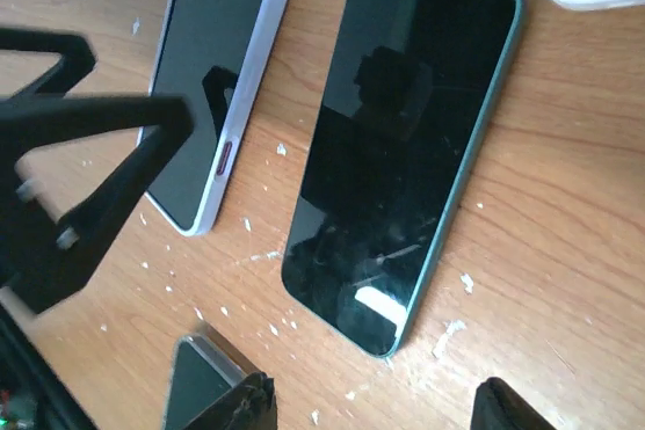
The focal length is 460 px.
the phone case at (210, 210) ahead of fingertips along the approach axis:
0.15 m
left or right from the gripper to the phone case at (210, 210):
Left
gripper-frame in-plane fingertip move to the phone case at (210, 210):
Left: 0.09 m and down: 0.03 m
